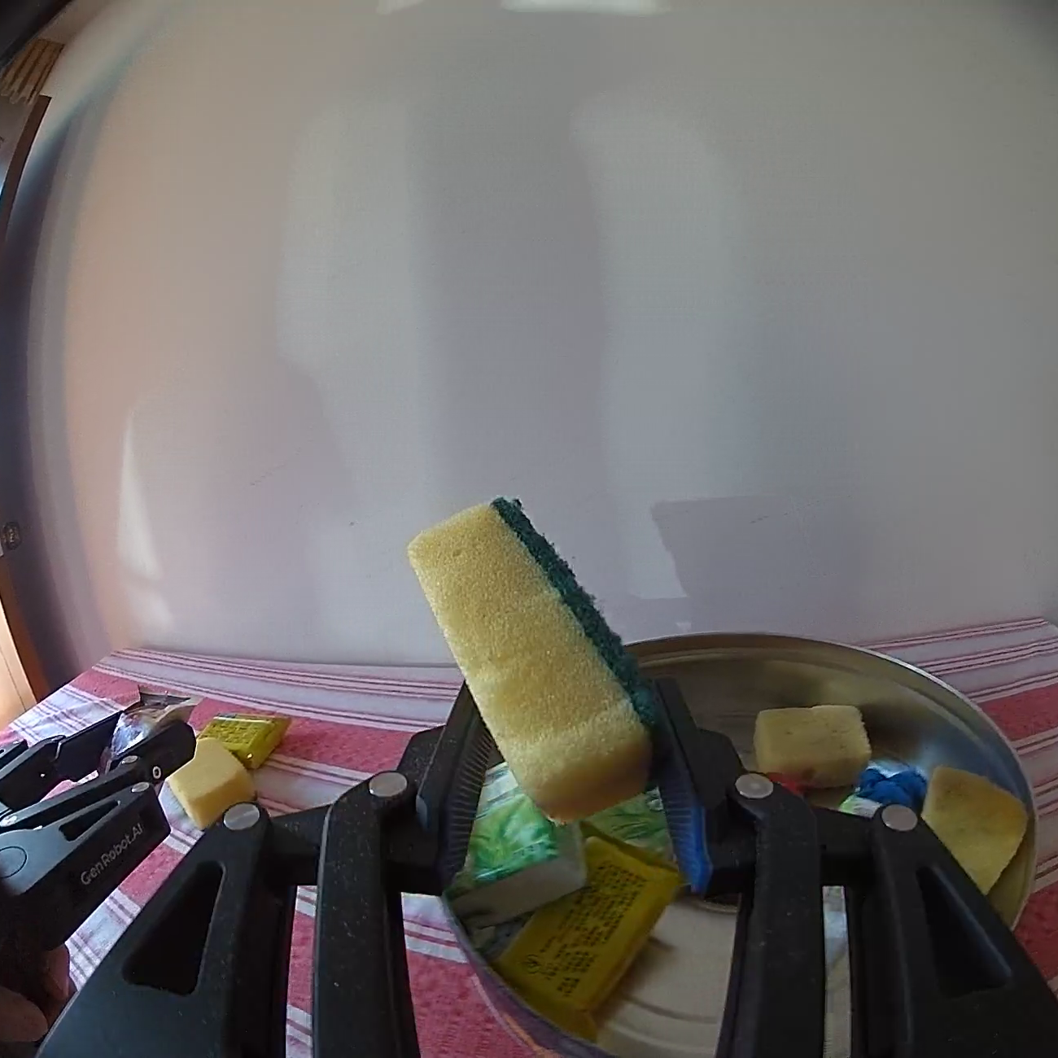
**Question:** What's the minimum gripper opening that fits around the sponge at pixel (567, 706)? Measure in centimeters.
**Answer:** About 3.1 centimeters.

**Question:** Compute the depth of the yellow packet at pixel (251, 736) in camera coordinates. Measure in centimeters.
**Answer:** The camera is 27.9 centimeters from the yellow packet at pixel (251, 736).

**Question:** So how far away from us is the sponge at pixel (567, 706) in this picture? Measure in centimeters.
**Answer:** It's roughly 9.4 centimeters from the lens.

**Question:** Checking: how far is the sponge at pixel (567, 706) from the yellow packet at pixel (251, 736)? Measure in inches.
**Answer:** approx 11.8 inches

